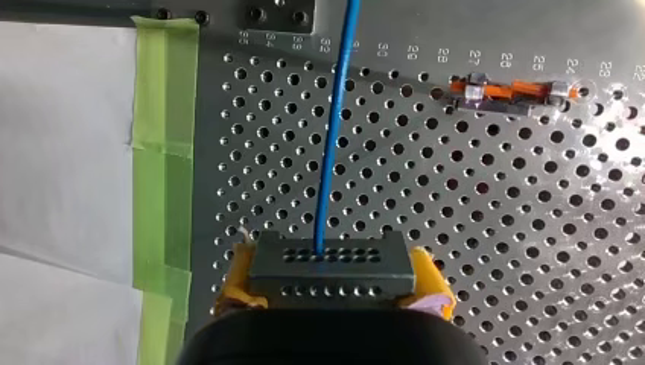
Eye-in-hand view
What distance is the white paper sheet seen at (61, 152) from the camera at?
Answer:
~37.9 centimeters
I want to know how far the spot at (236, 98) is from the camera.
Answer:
~33.8 centimeters
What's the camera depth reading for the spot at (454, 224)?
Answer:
~32.5 centimeters
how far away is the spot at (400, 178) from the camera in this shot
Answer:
~32.6 centimeters
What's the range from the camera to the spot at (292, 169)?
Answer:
~34.0 centimeters
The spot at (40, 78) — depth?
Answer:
~36.8 centimeters
